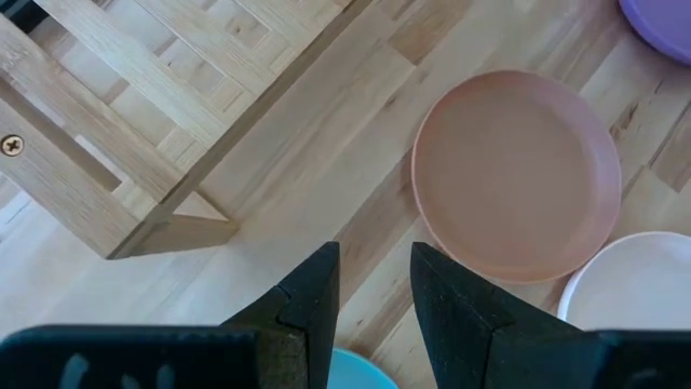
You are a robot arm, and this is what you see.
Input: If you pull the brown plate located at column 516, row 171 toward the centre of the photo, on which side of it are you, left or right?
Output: left
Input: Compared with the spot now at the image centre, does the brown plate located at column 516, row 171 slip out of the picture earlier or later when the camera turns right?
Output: later
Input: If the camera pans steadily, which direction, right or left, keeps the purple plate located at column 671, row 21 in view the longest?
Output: right
